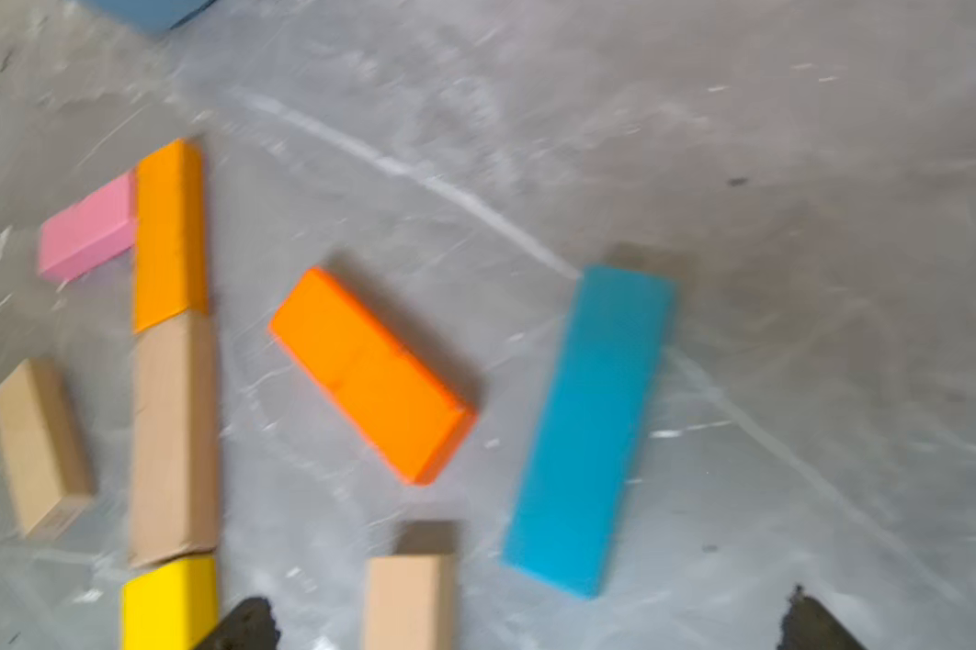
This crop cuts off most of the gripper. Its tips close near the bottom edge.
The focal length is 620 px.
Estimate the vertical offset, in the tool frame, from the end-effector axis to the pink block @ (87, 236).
The up/down offset of the pink block @ (87, 236) from the tool axis, in the tool frame, is 2.8 cm down.

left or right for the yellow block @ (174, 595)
It's left for the yellow block @ (174, 595).

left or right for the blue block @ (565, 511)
It's right for the blue block @ (565, 511).

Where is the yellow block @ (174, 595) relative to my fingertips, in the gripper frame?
In the gripper's frame, the offset from the fingertips to the yellow block @ (174, 595) is 12.1 cm to the left, 10.1 cm down and 8.5 cm forward.

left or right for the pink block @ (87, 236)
It's left for the pink block @ (87, 236).

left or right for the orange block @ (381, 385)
It's left for the orange block @ (381, 385).

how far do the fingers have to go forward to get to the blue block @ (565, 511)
7.0 cm or so.

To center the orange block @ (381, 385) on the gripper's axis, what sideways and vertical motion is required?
Move 4.8 cm to the left and 3.8 cm down.

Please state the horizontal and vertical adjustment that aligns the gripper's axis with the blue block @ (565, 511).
The alignment correction needed for the blue block @ (565, 511) in gripper coordinates is 1.3 cm to the right and 4.8 cm down.

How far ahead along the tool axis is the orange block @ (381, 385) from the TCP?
Still 11.4 cm.

